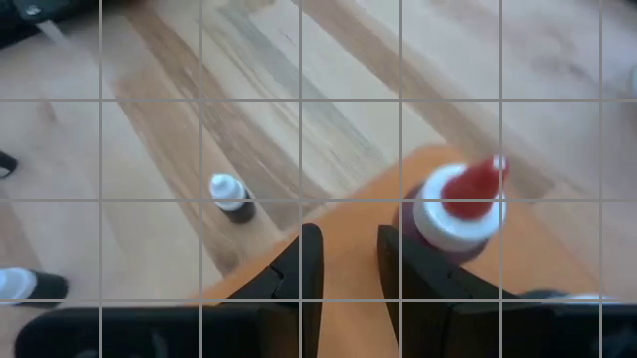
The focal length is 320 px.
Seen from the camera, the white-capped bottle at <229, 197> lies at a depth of 0.176 meters.
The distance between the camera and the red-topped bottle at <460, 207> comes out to 0.100 meters.
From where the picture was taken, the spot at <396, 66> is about 0.261 meters away.
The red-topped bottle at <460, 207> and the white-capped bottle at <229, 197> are 0.119 meters apart.
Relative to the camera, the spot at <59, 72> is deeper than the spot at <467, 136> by 0.039 meters.
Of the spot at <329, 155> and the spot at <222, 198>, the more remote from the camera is the spot at <329, 155>.
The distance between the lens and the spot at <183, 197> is 0.218 meters.
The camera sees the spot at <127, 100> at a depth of 0.254 meters.
